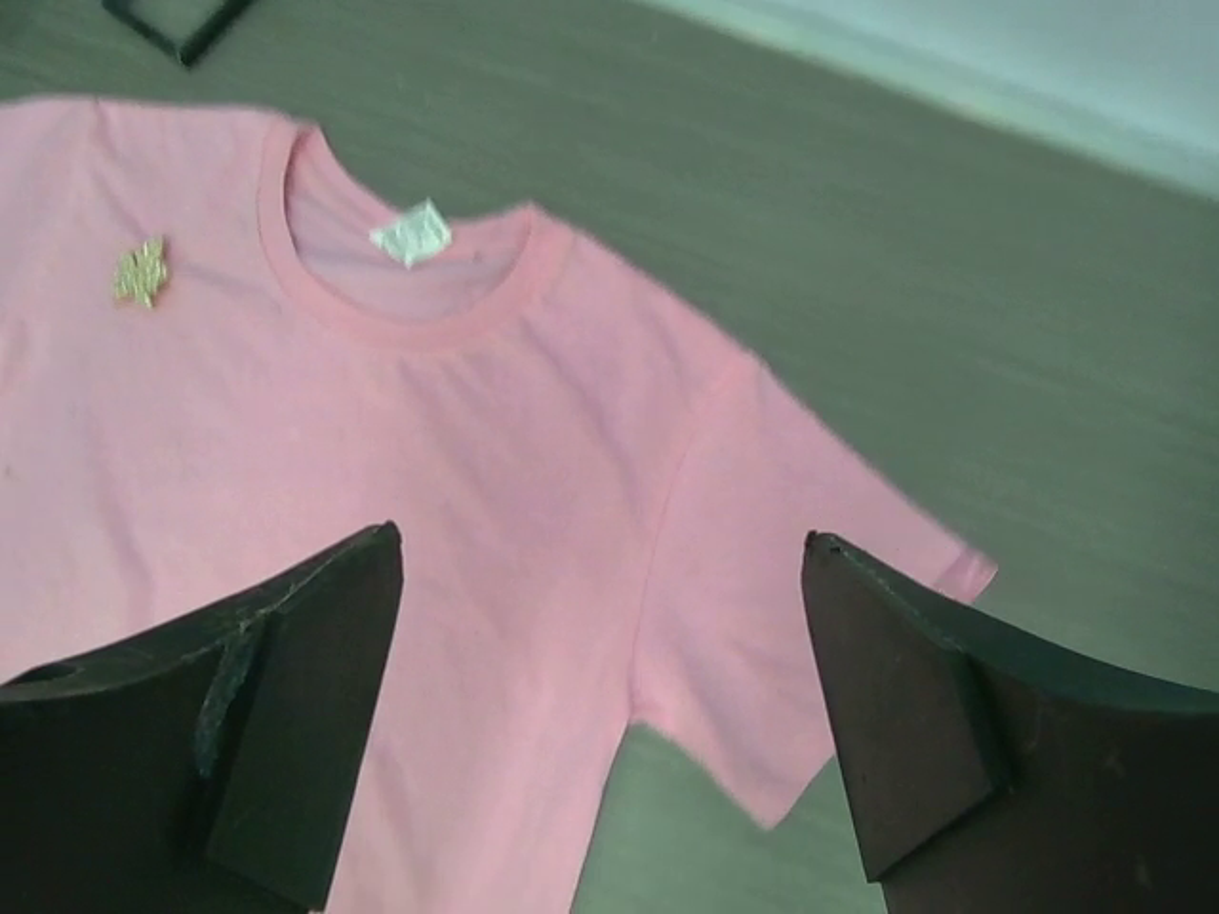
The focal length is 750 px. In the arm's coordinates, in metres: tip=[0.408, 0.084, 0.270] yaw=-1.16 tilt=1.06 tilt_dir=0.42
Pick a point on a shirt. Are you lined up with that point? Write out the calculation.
Shirt: at (602, 484)
Spot straight below the gripper: (613, 579)
Offset right in the image ≈ -0.005 m
Offset up in the image ≈ 0.050 m
Image right, in the arm's axes = (cos(yaw), sin(yaw)) = (cos(-1.16), sin(-1.16)) = (0.399, -0.917)
Image up, in the arm's axes = (-sin(yaw), cos(yaw)) = (0.917, 0.399)
Move = offset right * image right + offset up * image up = -0.005 * (0.399, -0.917) + 0.050 * (0.917, 0.399) = (0.044, 0.025) m
Target = tip + move = (0.408, 0.084) + (0.044, 0.025) = (0.452, 0.109) m
Distance to move = sqrt(0.044^2 + 0.025^2) = 0.051 m
Lined up (within 0.02 m)? 0.051 >= 0.02, so no
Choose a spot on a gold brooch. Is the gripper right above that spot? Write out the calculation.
Gold brooch: at (141, 275)
Spot straight below the gripper: (613, 579)
Offset right in the image ≈ -0.275 m
Offset up in the image ≈ 0.172 m
Image right, in the arm's axes = (cos(yaw), sin(yaw)) = (cos(-1.16), sin(-1.16)) = (0.399, -0.917)
Image up, in the arm's axes = (-sin(yaw), cos(yaw)) = (0.917, 0.399)
Move = offset right * image right + offset up * image up = -0.275 * (0.399, -0.917) + 0.172 * (0.917, 0.399) = (0.048, 0.321) m
Target = tip + move = (0.408, 0.084) + (0.048, 0.321) = (0.456, 0.405) m
Distance to move = sqrt(0.048^2 + 0.321^2) = 0.325 m
Lined up (within 0.02 m)? 0.325 >= 0.02, so no
